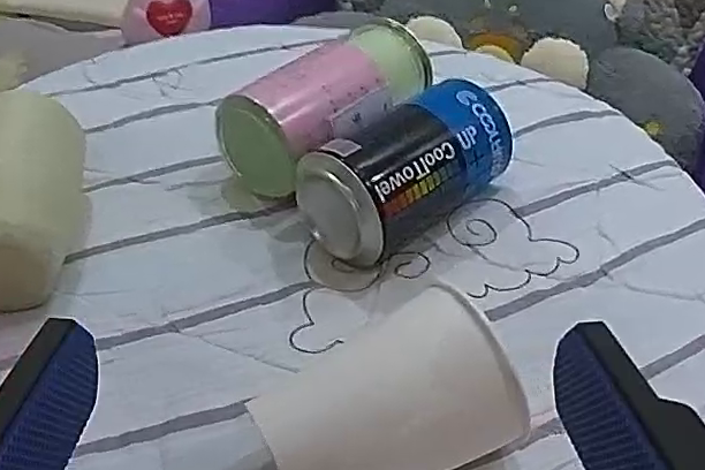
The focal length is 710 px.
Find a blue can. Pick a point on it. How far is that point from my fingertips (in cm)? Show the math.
Where the fingertips would meet: pixel (328, 341), depth ≈ 12.9 cm
Blue can: pixel (370, 191), depth ≈ 33.0 cm
Forward = object depth - fingertip depth = 33.0 - 12.9 = 20.1 cm
Right of the fingertips ≈ 2.1 cm
Down from the fingertips ≈ -1.5 cm
Distance = sqrt(forward^2 + right^2 + down^2) = sqrt(20.1^2 + 2.1^2 + (-1.5)^2) = 20.3 cm
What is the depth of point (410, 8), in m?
1.013
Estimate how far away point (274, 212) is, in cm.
40.1
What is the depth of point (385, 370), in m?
0.232
